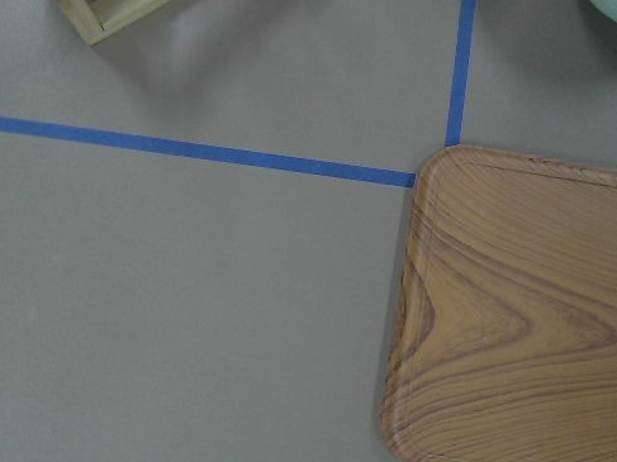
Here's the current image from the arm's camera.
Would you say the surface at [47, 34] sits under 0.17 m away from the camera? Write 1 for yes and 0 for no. 0
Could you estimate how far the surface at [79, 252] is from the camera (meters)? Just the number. 0.387
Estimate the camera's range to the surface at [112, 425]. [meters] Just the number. 0.378
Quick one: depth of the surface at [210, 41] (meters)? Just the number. 0.404
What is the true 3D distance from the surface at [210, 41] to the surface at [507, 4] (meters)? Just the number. 0.209
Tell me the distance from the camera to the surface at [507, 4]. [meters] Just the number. 0.415
